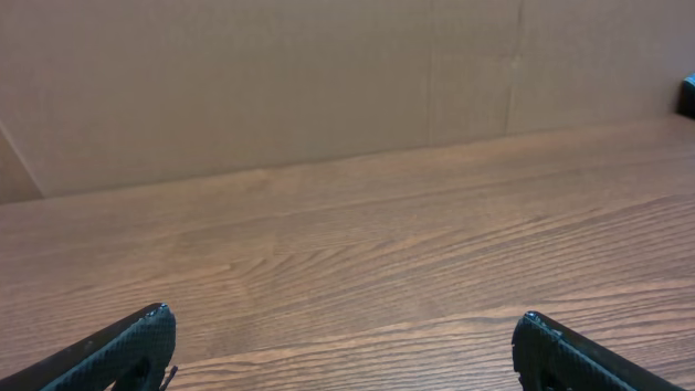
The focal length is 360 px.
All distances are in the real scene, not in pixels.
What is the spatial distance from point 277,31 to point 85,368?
53.1 cm

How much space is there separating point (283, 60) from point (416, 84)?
21.4 cm

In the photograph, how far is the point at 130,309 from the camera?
34.6 cm

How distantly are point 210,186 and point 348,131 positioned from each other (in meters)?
0.243

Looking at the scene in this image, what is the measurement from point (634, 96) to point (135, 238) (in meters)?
0.857

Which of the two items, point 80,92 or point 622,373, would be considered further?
point 80,92

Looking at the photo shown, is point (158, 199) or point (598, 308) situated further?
point (158, 199)

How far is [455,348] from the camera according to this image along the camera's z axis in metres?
0.279

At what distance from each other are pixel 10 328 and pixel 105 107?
328 millimetres

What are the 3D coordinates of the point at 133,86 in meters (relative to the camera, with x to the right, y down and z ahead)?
(-0.317, -0.161, 0.527)

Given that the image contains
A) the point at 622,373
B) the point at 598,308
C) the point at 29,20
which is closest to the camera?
the point at 622,373

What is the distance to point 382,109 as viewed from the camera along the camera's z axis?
1.959ft

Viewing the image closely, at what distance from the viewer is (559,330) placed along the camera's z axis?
7.9 cm

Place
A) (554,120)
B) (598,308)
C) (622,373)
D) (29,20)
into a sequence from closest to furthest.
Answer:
1. (622,373)
2. (598,308)
3. (29,20)
4. (554,120)

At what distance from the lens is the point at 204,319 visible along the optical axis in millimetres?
328

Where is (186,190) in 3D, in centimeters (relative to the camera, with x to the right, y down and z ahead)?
(-25.6, -0.8, 56.8)

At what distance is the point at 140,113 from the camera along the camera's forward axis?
546 mm

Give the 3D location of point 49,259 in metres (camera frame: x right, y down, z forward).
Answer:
(-0.367, 0.078, 0.435)

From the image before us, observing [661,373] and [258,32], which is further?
[258,32]

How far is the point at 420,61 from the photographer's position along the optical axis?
568mm

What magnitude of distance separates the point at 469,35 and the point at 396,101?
14.8cm

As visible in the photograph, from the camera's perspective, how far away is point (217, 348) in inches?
11.73

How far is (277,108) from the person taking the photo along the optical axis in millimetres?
573
